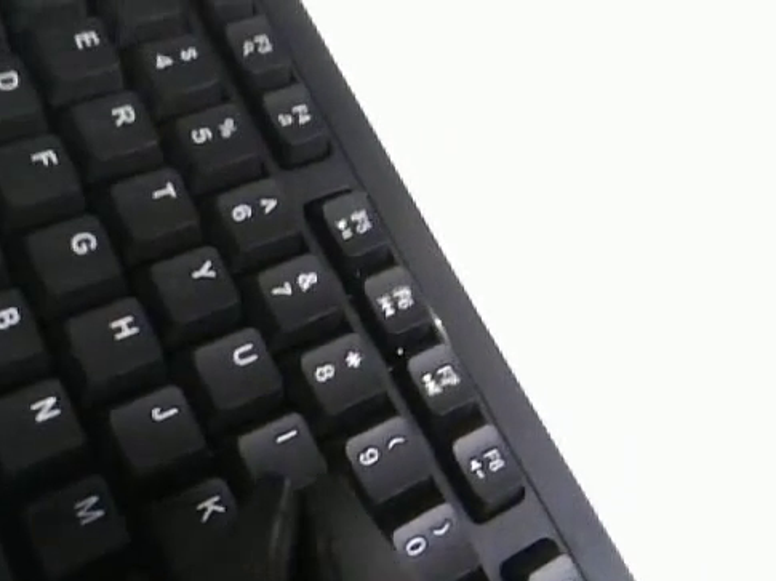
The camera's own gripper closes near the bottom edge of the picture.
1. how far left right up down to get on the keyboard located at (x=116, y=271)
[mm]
left: 35 and up: 34
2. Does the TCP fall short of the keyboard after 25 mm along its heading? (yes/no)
Yes
